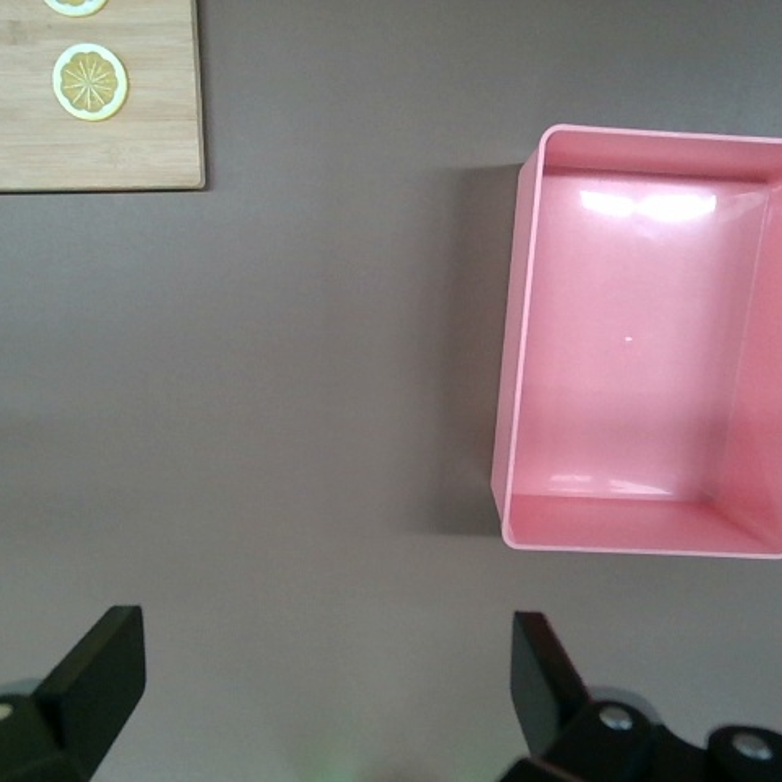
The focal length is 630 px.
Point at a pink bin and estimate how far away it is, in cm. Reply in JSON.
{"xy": [681, 259], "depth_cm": 55.7}
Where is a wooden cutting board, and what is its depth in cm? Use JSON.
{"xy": [30, 145], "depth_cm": 52.4}
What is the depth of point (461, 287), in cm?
56.3
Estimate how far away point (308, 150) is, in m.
0.54
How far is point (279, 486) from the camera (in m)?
0.60
